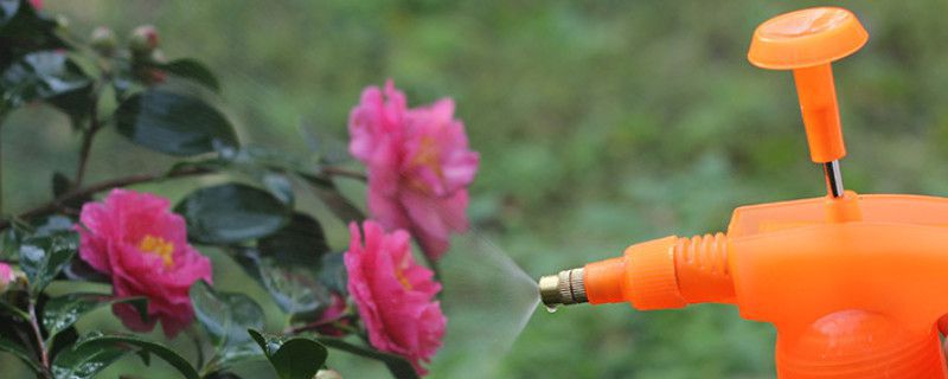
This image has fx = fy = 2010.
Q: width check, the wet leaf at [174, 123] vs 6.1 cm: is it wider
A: no
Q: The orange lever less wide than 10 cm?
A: yes
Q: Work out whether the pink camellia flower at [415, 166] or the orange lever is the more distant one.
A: the pink camellia flower
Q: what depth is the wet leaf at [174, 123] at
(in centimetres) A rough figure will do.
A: 90 cm
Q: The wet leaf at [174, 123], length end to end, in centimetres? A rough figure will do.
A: 6 cm
